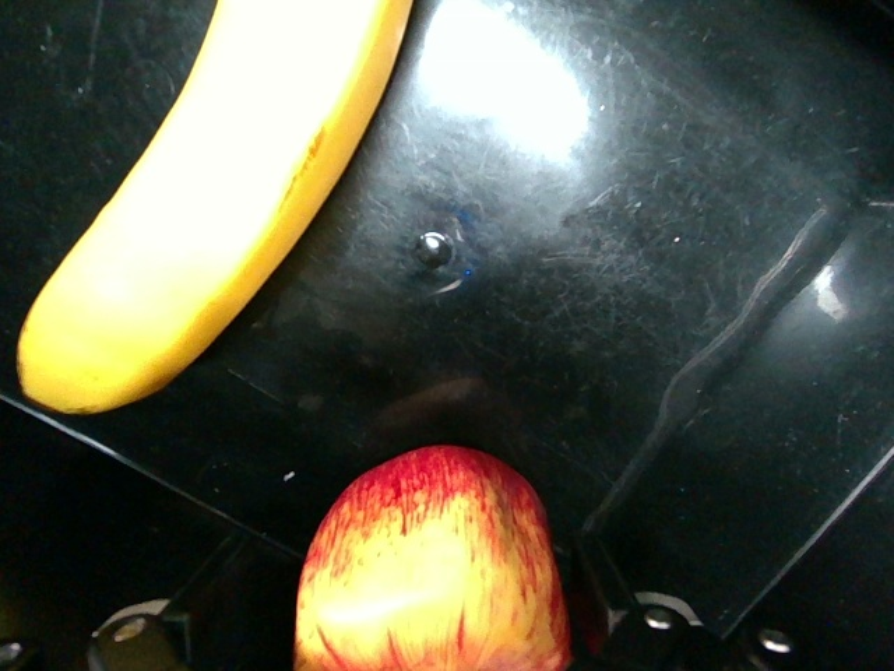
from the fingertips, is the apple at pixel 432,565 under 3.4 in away yes
